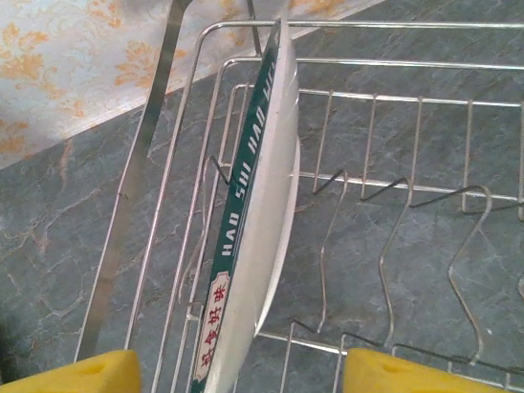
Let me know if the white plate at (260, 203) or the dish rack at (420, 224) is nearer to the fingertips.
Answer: the white plate
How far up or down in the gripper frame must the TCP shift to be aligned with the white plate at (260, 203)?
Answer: 32 mm up
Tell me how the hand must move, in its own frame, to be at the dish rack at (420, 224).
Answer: 123 mm right; 38 mm down; 162 mm forward
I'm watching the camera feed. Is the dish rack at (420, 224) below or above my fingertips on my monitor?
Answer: above
